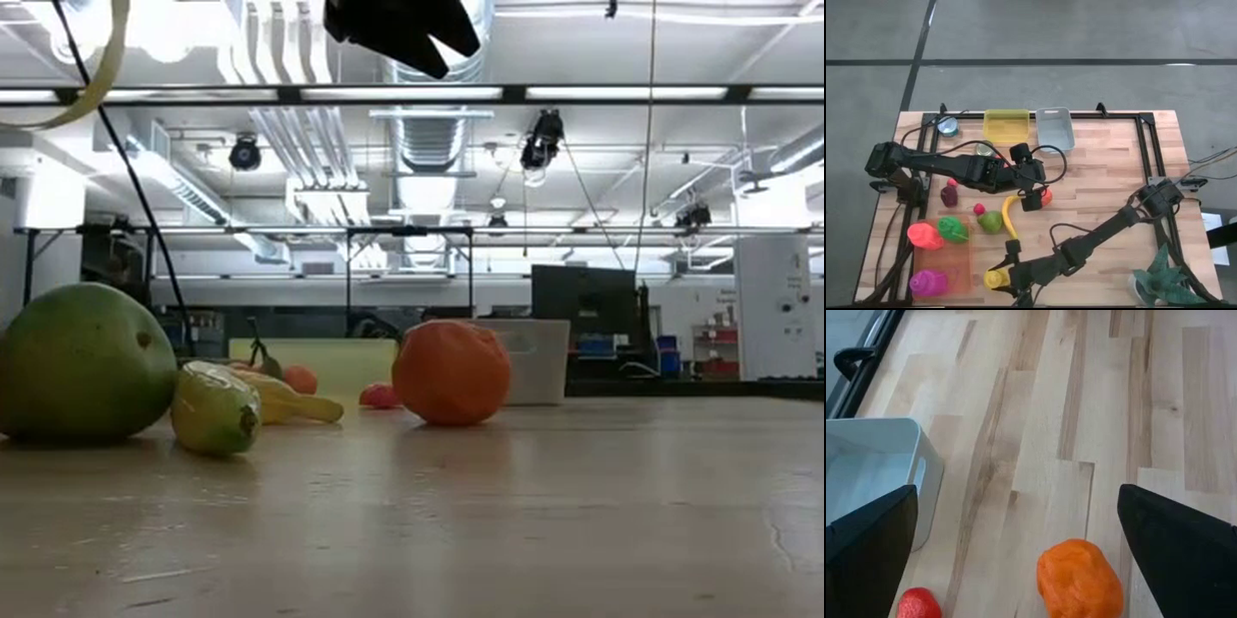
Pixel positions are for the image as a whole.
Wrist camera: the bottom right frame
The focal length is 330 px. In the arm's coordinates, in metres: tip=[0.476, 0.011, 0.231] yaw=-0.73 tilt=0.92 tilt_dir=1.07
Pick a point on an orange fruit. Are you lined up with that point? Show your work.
Orange fruit: pixel (1079, 579)
Where the gripper would land if it went straight down: (1069, 576)
Offset right in the picture ~ 0.007 m
Offset up in the picture ~ -0.002 m
Picture right, in the arm's axes = (cos(yaw), sin(yaw)) = (cos(-0.73), sin(-0.73)) = (0.745, -0.667)
Picture up, in the arm's axes = (-sin(yaw), cos(yaw)) = (0.667, 0.745)
Move = offset right * picture right + offset up * picture up = 0.007 * (0.745, -0.667) + (-0.002) * (0.667, 0.745) = (0.004, -0.006) m
New position = tip + move = (0.476, 0.011) + (0.004, -0.006) = (0.480, 0.005) m
Distance to move = sqrt(0.004**2 + (-0.006)**2) = 0.007 m
Lined up (within 0.02 m)? 0.007 < 0.02, so yes
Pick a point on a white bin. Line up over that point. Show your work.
White bin: pixel (845, 482)
Where the gripper would land if it went straight down: (1069, 576)
Offset right in the picture ~ -0.290 m
Offset up in the picture ~ 0.139 m
Picture right, in the arm's axes = (cos(yaw), sin(yaw)) = (cos(-0.73), sin(-0.73)) = (0.745, -0.667)
Picture up, in the arm's axes = (-sin(yaw), cos(yaw)) = (0.667, 0.745)
Move = offset right * picture right + offset up * picture up = -0.290 * (0.745, -0.667) + 0.139 * (0.667, 0.745) = (-0.123, 0.297) m
New position = tip + move = (0.476, 0.011) + (-0.123, 0.297) = (0.353, 0.308) m
Distance to move = sqrt((-0.123)**2 + 0.297**2) = 0.321 m
Lined up already (within 0.02 m)? 0.321 >= 0.02, so no
